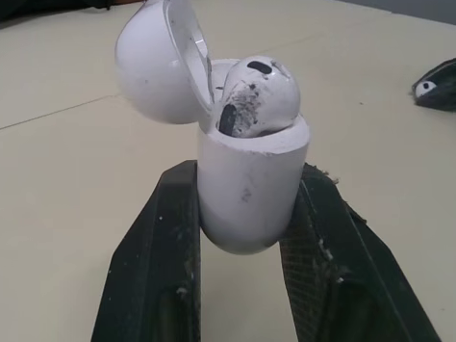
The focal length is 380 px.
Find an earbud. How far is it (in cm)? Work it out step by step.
Position in the image: (261, 95)
Edge pixels: (222, 96), (299, 96)
Apparent span = 299 - 222 = 77 px
Actual span ~ 1.4 cm
Depth = focal length * actual span / apparent span = 380 * 1.4 / 77 = 6.9 cm
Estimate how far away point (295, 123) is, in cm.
7.0
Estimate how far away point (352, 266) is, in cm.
6.0
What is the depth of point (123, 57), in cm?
6.6
